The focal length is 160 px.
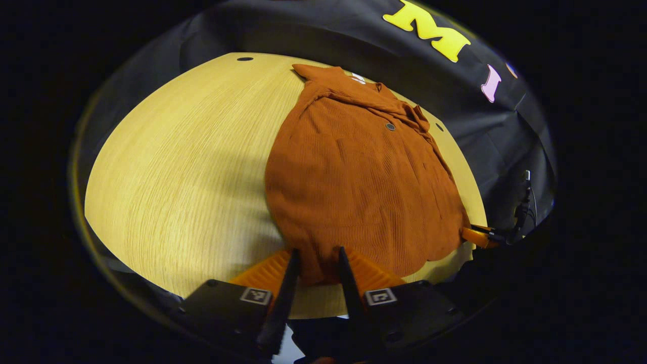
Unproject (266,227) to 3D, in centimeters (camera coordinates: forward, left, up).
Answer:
(13.3, 5.0, -4.1)

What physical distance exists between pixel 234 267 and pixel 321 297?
8.4cm

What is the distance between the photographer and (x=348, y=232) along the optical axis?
15.0 centimetres

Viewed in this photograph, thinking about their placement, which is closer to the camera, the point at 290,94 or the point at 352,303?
the point at 352,303

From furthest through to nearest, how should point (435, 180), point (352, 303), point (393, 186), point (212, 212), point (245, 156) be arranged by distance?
point (435, 180) → point (393, 186) → point (245, 156) → point (212, 212) → point (352, 303)

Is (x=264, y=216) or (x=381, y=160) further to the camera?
(x=381, y=160)

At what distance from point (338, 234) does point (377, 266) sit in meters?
0.054

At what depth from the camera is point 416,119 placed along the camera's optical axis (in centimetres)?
33.0

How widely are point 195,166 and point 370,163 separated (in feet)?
0.686

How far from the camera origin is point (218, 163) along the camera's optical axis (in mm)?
141

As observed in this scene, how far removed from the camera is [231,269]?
103 millimetres

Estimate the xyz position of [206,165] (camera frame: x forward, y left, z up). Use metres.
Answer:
(0.135, 0.120, 0.025)

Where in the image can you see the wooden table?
(177, 177)

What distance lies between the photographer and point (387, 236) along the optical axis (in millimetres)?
159

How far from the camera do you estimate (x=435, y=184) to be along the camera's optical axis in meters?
0.250

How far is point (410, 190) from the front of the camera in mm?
209

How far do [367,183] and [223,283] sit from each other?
0.177 m

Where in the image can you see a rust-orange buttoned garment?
[354, 177]

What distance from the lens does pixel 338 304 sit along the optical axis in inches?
4.58
